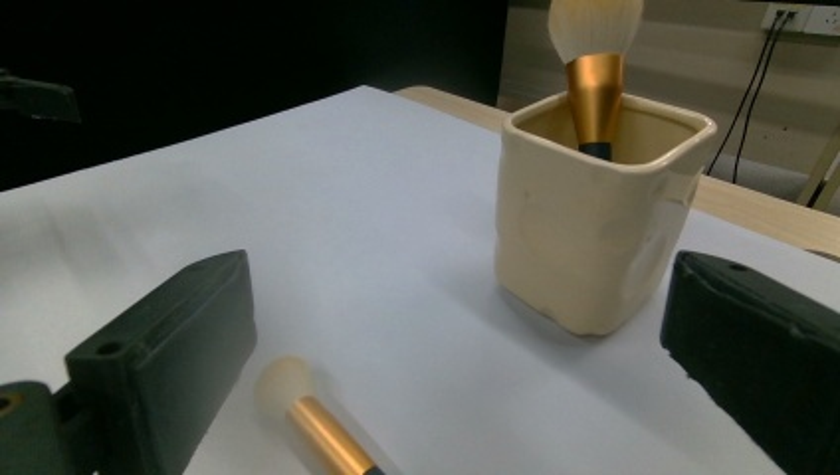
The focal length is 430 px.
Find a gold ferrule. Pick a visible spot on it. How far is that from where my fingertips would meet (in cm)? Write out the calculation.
Where the fingertips would meet: pixel (453, 261), depth: about 11.2 cm
Gold ferrule: pixel (597, 70), depth: about 22.3 cm
Ahead = object depth - fingertip depth = 22.3 - 11.2 = 11.1 cm
Right of the fingertips: about 8.4 cm
Down from the fingertips: about -9.3 cm
Distance = sqrt(ahead^2 + right^2 + down^2) = sqrt(11.1^2 + 8.4^2 + (-9.3)^2) = 16.7 cm
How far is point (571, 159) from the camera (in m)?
0.186
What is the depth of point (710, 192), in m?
0.384
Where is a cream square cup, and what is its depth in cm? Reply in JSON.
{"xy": [591, 212], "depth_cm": 19.0}
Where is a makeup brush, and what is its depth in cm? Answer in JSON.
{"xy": [593, 24], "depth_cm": 21.8}
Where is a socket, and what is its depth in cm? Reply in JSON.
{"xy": [795, 26], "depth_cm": 101.9}
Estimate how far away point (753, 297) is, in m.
0.064
